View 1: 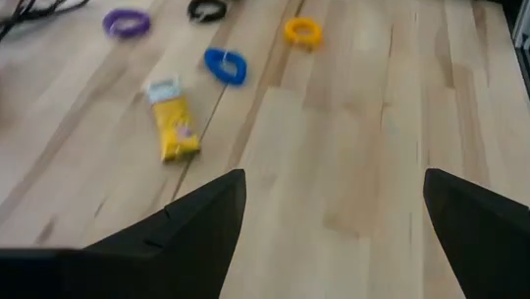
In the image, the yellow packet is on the left.
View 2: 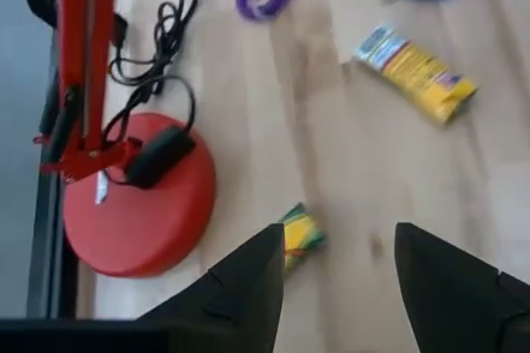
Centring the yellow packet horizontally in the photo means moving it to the left.
